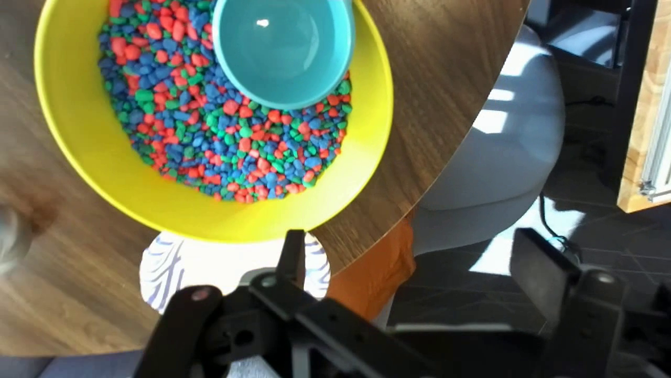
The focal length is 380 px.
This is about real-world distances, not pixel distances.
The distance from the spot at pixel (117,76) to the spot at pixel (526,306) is 89.7 inches.
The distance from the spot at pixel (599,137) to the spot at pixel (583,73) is 12.7 inches.
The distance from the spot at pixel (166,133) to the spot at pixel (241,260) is 5.0 inches.
